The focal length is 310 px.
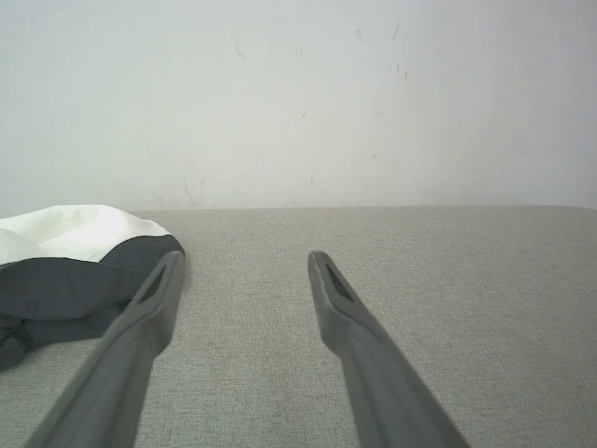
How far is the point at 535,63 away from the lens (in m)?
0.583

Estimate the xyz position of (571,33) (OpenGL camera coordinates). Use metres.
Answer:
(0.490, 0.341, -0.564)

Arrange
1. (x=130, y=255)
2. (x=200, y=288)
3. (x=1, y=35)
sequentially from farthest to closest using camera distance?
(x=1, y=35)
(x=200, y=288)
(x=130, y=255)

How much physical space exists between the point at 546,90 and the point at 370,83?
1.168 ft

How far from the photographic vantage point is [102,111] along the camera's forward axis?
0.495 metres

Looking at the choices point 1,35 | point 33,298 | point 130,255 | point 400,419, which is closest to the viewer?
point 400,419

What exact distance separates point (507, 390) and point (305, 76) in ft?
1.631

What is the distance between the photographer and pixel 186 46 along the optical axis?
1.538ft

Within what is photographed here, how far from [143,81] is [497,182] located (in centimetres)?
75.4

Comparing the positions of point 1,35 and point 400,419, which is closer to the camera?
point 400,419

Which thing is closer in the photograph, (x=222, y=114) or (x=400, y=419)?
(x=400, y=419)

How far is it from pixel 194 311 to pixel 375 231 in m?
0.262

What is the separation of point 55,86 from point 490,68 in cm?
77.4

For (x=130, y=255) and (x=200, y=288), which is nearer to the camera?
(x=130, y=255)

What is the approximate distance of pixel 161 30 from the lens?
449mm

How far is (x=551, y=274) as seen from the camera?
1.234 feet

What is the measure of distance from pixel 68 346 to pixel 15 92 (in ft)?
1.617

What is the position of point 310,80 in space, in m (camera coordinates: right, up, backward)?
(0.019, 0.251, -0.533)

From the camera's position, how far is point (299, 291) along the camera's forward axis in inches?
12.44

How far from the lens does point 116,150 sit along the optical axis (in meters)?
0.536

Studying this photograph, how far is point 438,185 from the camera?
0.695 metres

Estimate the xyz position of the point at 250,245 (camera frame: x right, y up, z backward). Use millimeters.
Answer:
(-61, -28, -382)

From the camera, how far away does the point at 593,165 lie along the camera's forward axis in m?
0.738
